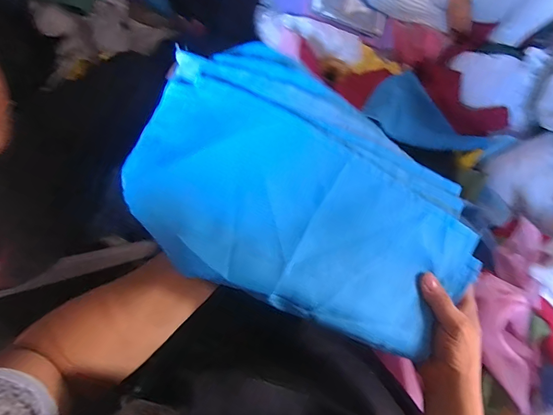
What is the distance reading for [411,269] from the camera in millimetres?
362

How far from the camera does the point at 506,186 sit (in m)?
0.846

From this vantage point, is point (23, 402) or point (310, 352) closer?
point (23, 402)

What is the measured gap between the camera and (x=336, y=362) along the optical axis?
48.4 cm

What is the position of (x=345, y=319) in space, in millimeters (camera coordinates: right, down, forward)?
(67, 108, 351)

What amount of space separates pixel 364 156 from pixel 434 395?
25.3 cm

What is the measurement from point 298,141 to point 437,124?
2.341ft

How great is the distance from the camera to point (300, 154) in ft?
1.086

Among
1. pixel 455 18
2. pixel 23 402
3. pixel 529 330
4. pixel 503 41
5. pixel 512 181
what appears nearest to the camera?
pixel 23 402

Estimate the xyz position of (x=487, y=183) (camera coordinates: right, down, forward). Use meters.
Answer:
(0.526, -0.059, 0.876)

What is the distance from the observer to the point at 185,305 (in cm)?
38.9

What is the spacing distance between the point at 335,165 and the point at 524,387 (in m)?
0.610

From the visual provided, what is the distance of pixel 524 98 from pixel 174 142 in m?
1.054

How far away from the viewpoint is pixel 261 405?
30.9cm

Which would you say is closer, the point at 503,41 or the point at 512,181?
the point at 512,181

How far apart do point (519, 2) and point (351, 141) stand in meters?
1.020

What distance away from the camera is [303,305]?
34.3 cm

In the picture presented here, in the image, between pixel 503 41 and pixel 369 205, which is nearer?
pixel 369 205

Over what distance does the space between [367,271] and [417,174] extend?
110 mm

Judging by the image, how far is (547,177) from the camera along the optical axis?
79.8cm

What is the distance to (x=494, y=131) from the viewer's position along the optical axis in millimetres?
1005

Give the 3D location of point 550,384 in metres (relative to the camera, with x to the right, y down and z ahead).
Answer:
(0.502, 0.325, 0.633)

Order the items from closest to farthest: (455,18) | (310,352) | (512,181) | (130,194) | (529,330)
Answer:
1. (130,194)
2. (310,352)
3. (529,330)
4. (512,181)
5. (455,18)
